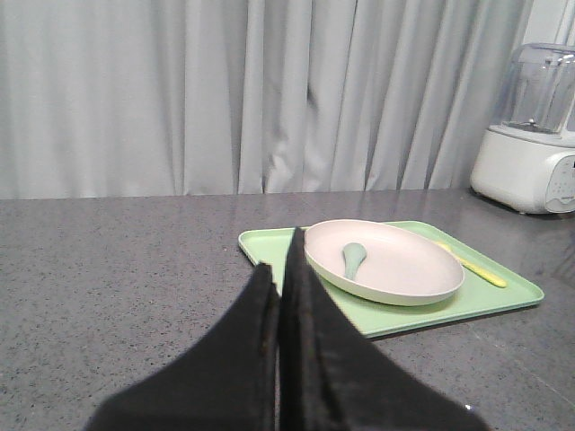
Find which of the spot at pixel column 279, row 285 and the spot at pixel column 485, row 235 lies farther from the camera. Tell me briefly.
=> The spot at pixel column 485, row 235 is further away.
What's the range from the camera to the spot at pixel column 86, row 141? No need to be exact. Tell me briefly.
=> 728 mm.
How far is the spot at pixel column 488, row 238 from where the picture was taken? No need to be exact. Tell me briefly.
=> Approximately 826 mm.
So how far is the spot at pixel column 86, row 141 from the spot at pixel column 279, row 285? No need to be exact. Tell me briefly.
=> approx 415 mm
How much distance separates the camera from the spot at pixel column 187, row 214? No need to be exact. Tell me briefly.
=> That's 741 mm.
